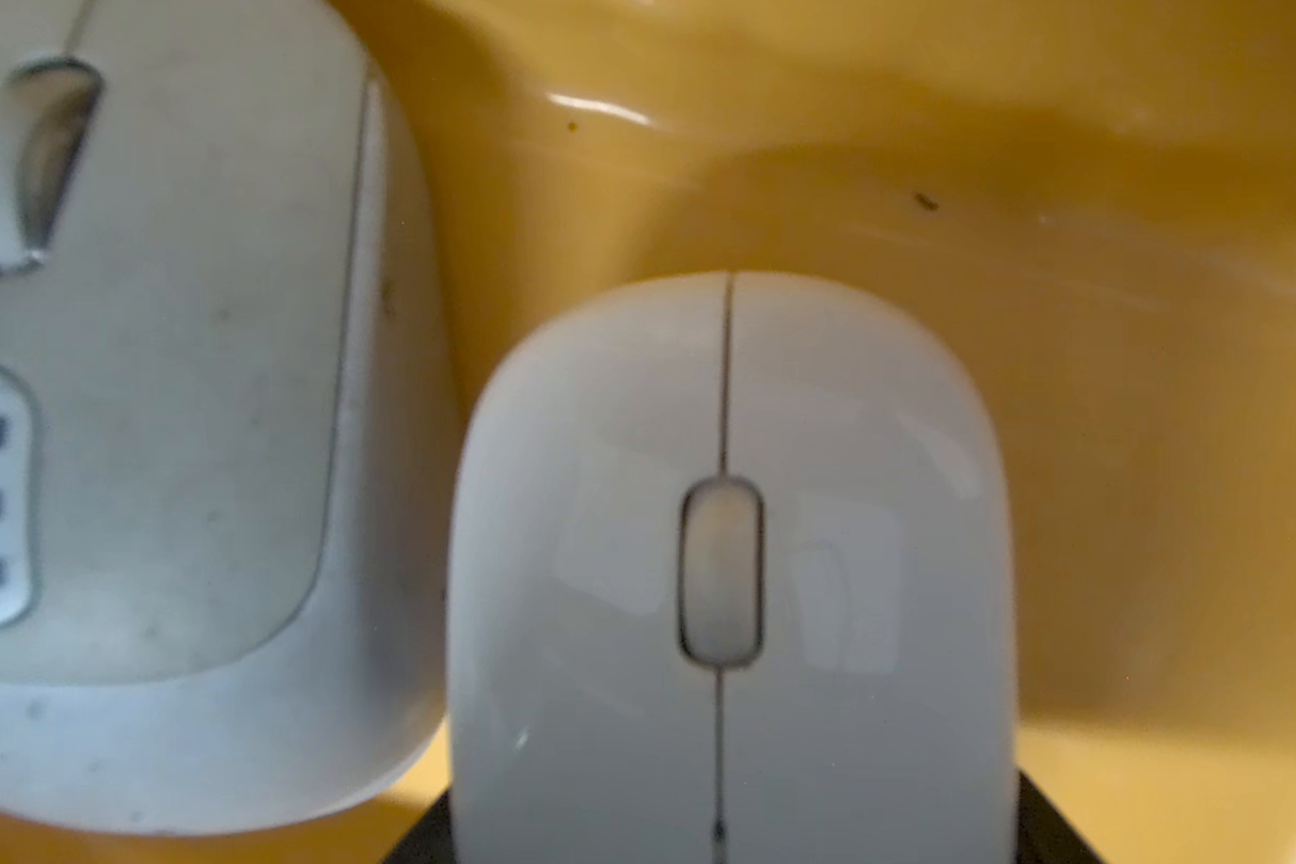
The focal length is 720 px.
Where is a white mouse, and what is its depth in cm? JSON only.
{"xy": [735, 609], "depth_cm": 6.9}
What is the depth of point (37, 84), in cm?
6.6
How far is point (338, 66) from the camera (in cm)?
7.0
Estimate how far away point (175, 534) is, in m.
0.068
